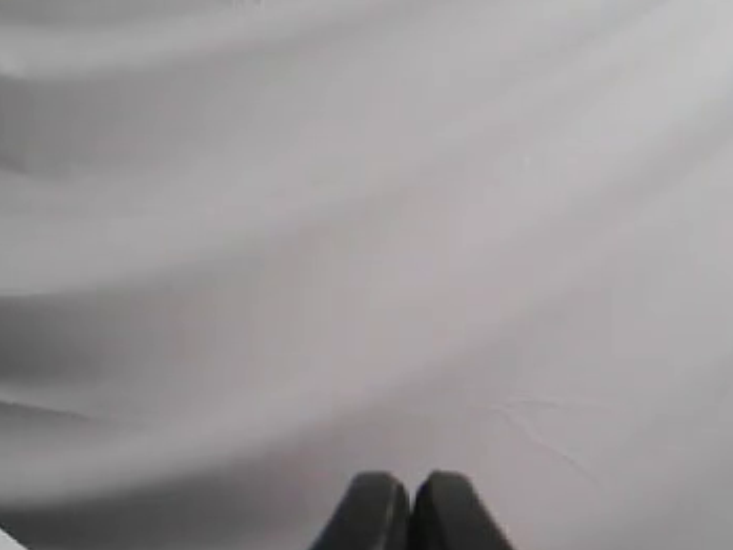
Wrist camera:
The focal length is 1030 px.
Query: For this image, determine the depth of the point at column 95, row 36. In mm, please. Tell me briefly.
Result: The point at column 95, row 36 sits about 948 mm away.
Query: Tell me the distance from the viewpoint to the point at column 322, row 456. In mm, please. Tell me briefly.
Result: Somewhere near 955 mm.
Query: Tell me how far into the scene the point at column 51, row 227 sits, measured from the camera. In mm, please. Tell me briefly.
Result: About 1016 mm.
